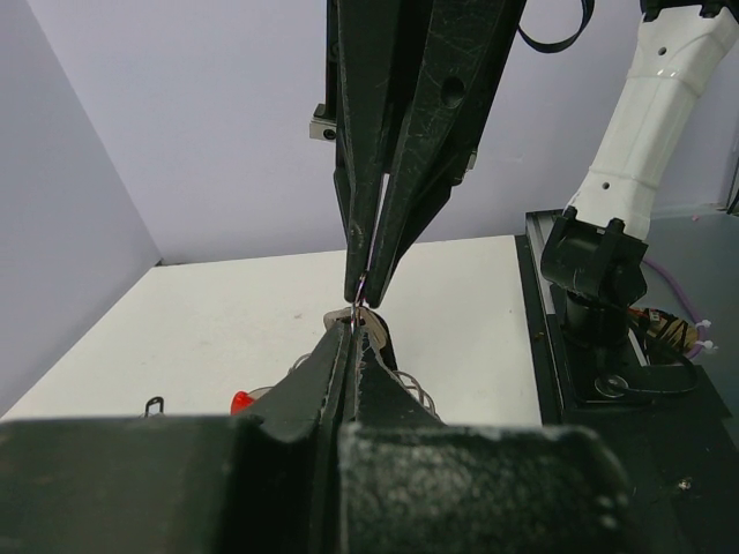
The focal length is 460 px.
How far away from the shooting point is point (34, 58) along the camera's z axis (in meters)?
0.702

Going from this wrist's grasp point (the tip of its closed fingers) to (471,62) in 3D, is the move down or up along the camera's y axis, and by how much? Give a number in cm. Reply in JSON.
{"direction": "up", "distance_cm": 8.9}

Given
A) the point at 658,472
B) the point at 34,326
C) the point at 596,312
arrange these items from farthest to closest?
the point at 34,326 → the point at 596,312 → the point at 658,472

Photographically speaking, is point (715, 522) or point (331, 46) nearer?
point (331, 46)

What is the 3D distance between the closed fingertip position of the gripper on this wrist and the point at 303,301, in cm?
55.4

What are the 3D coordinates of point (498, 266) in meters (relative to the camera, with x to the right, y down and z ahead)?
(0.193, -0.024, 0.668)

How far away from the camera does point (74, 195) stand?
76.1cm

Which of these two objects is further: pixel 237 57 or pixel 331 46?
pixel 237 57

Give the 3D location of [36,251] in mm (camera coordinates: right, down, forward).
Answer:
(-509, -48, 691)

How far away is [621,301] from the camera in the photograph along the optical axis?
17.11 inches

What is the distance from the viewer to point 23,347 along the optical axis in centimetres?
66.6

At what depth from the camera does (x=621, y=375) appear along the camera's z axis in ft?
1.482

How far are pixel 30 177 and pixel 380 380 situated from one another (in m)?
0.807

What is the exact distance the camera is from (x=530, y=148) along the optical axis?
698 mm

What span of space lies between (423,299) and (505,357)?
0.158 meters

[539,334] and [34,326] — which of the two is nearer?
[539,334]

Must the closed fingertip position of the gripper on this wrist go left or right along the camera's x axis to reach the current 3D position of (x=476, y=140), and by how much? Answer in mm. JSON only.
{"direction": "right", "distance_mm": 53}

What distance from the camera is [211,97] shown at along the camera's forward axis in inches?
29.20

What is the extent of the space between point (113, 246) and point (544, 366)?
76.6 centimetres

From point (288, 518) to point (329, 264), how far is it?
0.720 metres

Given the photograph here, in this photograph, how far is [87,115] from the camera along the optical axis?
79.5 centimetres

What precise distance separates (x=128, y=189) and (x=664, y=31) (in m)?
0.871

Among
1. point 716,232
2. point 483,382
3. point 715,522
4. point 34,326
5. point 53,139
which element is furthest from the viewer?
point 53,139

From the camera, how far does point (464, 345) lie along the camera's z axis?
0.547m

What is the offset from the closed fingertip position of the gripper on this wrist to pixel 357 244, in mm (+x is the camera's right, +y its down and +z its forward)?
(1, -31, 15)

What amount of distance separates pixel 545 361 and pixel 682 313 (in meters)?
0.175

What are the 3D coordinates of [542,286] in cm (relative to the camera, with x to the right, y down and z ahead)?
(23.4, 0.6, 60.5)
